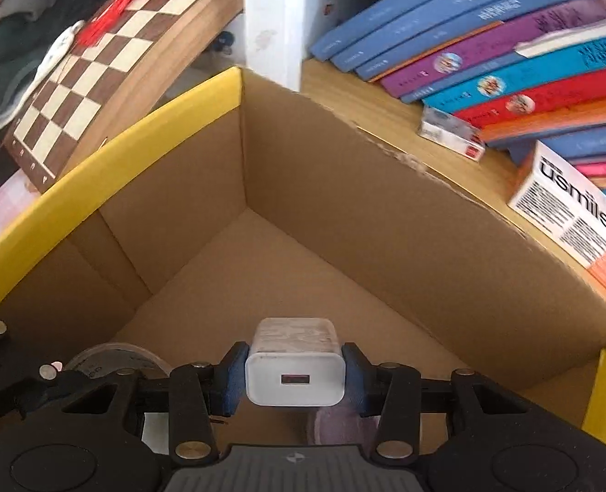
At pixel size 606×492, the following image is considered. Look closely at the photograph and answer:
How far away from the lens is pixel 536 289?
12.4 cm

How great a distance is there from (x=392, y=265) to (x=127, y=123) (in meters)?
0.224

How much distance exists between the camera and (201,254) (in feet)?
0.765

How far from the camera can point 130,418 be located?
6.5 centimetres

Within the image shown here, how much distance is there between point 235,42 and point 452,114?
0.751 feet

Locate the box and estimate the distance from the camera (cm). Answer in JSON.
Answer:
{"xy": [351, 202], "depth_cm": 17.4}

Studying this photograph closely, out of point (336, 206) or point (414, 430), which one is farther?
point (336, 206)

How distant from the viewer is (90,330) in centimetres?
17.2

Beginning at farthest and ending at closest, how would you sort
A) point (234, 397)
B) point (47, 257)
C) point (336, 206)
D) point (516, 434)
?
point (336, 206) > point (47, 257) > point (234, 397) > point (516, 434)

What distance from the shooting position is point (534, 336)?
138 mm

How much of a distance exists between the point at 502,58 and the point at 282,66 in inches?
6.69

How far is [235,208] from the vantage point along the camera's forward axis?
241 mm

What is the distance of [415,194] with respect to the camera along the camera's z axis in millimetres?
143

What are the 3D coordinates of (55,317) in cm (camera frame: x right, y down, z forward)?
(-12.7, 3.5, 14.0)

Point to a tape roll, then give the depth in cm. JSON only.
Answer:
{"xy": [116, 358], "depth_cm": 15.3}

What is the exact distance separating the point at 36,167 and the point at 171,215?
0.152m

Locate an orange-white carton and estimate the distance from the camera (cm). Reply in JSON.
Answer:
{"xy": [580, 220], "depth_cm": 19.0}

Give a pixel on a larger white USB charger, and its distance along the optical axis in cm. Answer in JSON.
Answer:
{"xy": [296, 365], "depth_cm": 11.8}

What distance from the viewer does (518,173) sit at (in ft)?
0.779

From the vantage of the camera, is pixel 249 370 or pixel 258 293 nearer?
pixel 249 370

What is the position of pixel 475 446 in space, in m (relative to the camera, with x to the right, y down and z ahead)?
(0.034, 0.038, 0.051)
